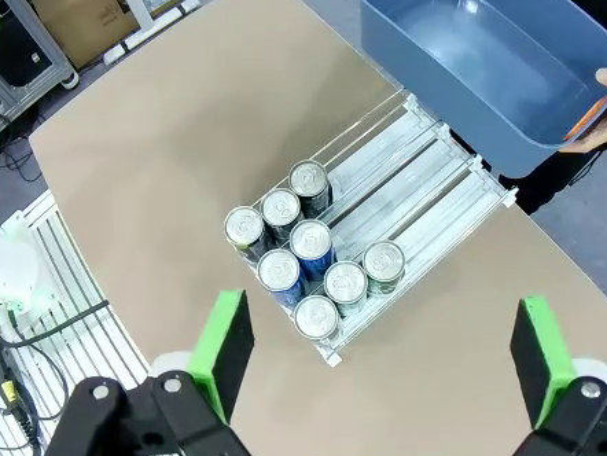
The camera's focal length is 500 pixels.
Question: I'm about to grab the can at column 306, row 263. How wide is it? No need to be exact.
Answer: 5 cm.

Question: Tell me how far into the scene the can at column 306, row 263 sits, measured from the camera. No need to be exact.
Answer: 59 cm.

